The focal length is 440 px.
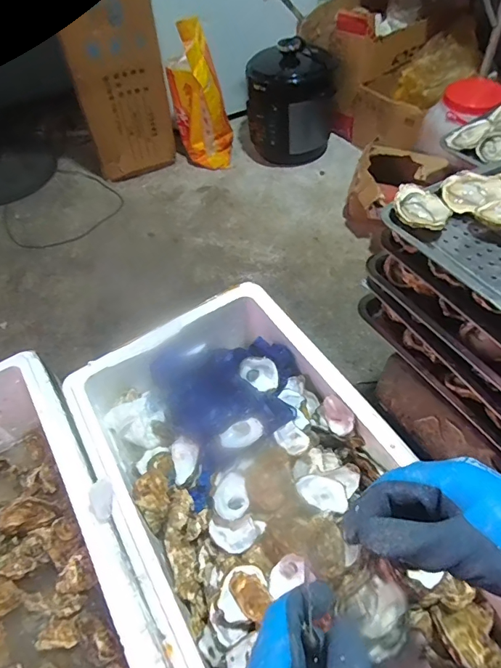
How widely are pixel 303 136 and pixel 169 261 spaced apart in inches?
24.85

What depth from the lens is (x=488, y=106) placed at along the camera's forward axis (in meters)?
1.108

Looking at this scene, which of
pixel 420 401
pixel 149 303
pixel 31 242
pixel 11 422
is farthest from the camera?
pixel 31 242

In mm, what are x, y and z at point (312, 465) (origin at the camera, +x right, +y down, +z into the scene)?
(89, 189, 628)

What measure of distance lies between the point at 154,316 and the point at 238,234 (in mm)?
372

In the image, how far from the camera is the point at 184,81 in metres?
1.302

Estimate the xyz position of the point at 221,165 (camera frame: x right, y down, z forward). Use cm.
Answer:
(-10.2, -58.3, 152.0)

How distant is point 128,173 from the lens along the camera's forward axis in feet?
4.964

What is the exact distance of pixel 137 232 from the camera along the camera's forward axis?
1.340m

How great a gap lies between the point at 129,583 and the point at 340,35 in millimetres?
1520

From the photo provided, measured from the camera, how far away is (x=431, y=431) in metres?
0.598

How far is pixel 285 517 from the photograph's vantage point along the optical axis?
56.9 cm

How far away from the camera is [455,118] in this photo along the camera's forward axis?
1105 mm

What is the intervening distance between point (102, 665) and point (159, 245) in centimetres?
99.9

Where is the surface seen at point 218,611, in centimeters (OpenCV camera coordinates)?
(-3.8, 32.8, 51.9)

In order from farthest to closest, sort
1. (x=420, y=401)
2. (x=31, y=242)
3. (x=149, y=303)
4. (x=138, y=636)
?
(x=31, y=242) > (x=149, y=303) > (x=420, y=401) > (x=138, y=636)

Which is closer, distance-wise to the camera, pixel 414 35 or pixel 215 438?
pixel 215 438

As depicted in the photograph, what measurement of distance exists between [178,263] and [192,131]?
51.3 cm

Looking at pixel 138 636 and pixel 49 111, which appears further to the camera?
pixel 49 111

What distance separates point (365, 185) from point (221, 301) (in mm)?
577

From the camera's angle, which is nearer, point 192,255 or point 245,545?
point 245,545

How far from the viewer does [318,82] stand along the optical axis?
137.0 cm

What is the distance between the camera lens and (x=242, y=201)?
140.8cm
